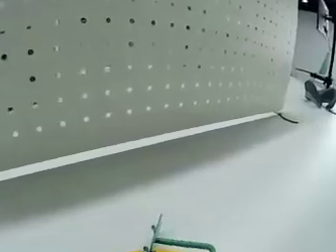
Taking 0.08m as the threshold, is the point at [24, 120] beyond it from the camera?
Yes
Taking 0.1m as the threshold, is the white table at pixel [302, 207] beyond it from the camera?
Yes
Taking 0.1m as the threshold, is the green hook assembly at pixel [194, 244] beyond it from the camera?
Yes
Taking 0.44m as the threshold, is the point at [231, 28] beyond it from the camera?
No
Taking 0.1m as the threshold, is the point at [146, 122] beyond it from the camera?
Yes
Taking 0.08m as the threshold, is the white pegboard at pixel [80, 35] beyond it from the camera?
Yes
